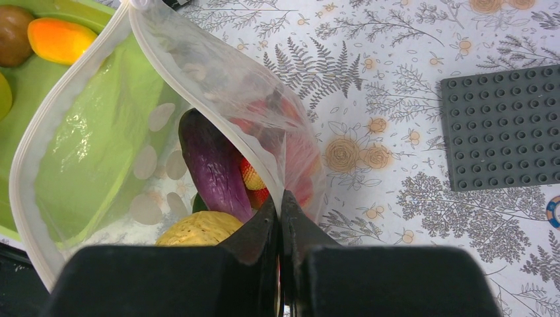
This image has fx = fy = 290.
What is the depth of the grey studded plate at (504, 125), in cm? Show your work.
Real span ~ 12.6 cm
Edges: (498, 72), (508, 187)
Span in the image = sqrt((508 - 498)**2 + (187 - 72)**2) = 115 px
Distance = focal length * real span / span in the image = 290 * 12.6 / 115 = 31.8 cm
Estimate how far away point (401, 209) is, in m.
0.330
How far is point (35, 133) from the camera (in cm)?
15.2
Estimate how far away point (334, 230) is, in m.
0.337
